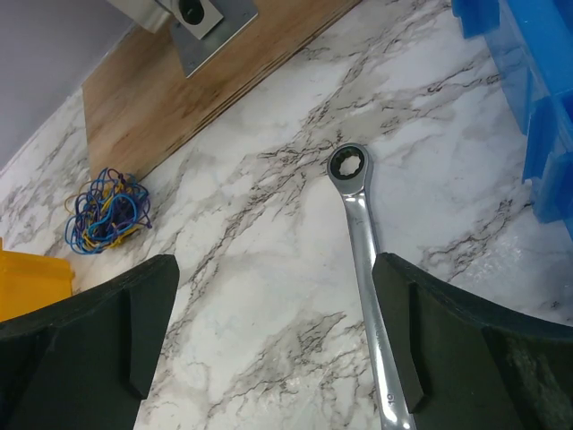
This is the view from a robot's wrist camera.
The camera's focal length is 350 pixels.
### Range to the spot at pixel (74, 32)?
Somewhere near 49.3 centimeters.

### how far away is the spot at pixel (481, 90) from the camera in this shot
The depth is 22.8 centimeters.

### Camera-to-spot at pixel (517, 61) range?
The depth is 16.1 centimeters.

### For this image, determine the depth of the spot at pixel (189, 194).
Looks like 34.4 centimeters.

